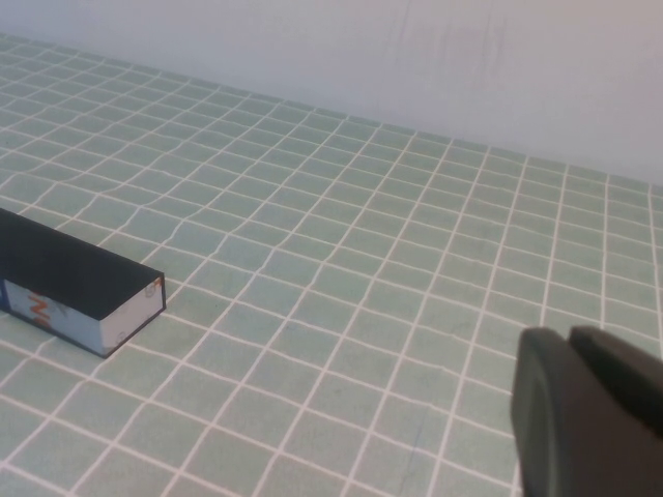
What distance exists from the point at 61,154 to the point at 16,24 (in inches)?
17.31

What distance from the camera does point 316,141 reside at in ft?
2.64

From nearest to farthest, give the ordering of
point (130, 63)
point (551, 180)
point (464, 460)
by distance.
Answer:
point (464, 460) < point (551, 180) < point (130, 63)

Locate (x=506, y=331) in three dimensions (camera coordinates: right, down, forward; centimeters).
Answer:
(15.0, 6.0, 53.6)

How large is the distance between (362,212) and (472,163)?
19.8cm

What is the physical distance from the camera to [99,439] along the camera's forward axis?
0.41m

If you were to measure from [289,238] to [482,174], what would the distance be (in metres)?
0.28

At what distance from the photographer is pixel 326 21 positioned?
0.80 metres

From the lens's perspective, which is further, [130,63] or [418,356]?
[130,63]

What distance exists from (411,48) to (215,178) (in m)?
0.29

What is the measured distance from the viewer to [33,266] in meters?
0.49

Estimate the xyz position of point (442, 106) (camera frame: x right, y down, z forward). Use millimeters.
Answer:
(145, -199, 805)

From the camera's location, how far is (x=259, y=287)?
1.824ft

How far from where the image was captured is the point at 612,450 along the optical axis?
0.07 meters

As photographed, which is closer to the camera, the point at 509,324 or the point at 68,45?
the point at 509,324

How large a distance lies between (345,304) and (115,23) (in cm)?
64.1

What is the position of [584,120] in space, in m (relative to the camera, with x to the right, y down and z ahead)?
(0.301, -0.167, 0.747)

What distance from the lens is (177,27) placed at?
0.90m

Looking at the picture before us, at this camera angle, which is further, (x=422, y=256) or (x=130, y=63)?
(x=130, y=63)

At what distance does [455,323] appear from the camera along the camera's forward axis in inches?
21.22

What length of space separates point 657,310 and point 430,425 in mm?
273

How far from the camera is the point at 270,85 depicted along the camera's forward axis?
34.99 inches

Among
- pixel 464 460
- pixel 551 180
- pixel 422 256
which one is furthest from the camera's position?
pixel 551 180
